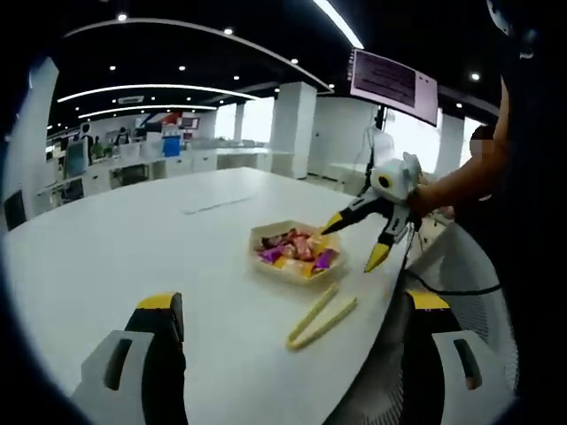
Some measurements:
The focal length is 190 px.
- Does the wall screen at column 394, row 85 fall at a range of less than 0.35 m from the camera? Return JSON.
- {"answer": false}
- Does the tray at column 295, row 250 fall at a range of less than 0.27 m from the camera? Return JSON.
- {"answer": false}
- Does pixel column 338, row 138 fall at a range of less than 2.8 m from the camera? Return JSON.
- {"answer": false}
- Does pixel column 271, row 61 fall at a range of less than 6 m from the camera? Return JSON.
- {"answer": true}
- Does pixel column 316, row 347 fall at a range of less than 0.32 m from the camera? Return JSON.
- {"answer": true}
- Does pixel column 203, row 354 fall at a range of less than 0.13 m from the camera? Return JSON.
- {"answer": false}
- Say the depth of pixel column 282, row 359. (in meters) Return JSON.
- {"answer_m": 0.178}
